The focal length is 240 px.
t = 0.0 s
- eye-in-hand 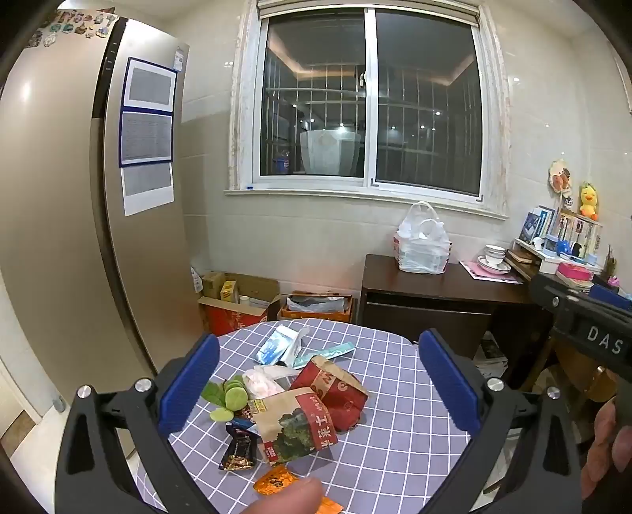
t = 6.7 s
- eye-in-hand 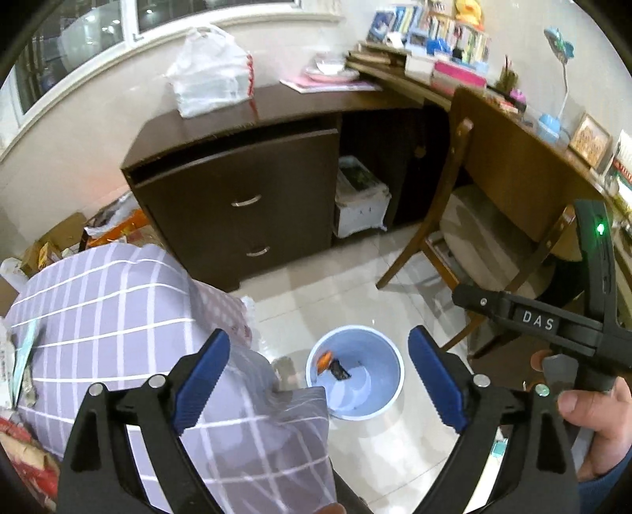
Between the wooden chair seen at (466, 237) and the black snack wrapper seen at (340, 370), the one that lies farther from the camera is the black snack wrapper.
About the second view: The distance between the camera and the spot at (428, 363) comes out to 8.6 centimeters.
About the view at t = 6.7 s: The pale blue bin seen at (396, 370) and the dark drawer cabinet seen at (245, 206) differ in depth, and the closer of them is the pale blue bin.
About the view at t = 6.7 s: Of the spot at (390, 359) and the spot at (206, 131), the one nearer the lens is the spot at (206, 131).
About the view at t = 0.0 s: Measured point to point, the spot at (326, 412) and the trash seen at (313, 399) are 2.7 centimeters apart.
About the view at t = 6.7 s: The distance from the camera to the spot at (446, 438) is 61.5 centimeters.
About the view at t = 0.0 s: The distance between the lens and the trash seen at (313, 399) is 29.1 centimeters.
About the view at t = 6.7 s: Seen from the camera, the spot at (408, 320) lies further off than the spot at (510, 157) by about 58.6 centimeters.
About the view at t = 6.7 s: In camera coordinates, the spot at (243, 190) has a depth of 61.1 centimeters.
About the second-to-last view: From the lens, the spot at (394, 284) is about 93.1 centimeters away.
